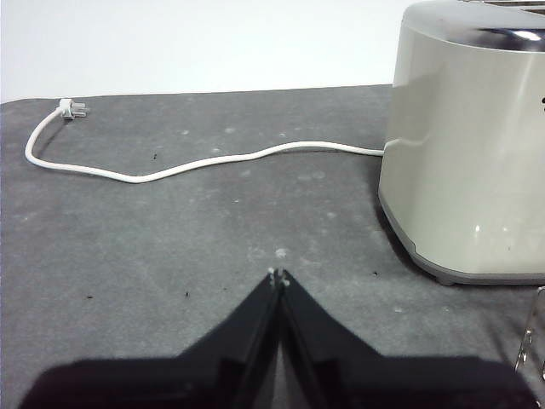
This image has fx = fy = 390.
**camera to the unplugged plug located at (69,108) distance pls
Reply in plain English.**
Estimated at 60.9 centimeters.

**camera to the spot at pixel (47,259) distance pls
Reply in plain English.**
Estimated at 33.2 centimeters.

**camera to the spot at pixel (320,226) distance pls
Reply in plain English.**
Estimated at 36.3 centimeters.

